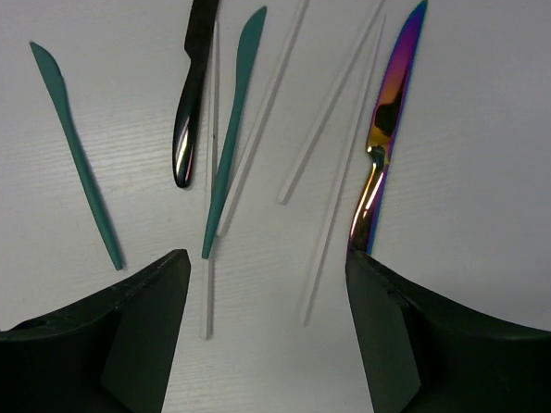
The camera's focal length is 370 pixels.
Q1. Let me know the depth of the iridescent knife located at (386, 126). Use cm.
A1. 25.6

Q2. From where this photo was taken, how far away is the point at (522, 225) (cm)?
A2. 25.3

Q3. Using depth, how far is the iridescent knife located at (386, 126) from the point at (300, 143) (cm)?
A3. 6.1

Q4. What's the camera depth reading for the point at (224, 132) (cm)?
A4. 26.4

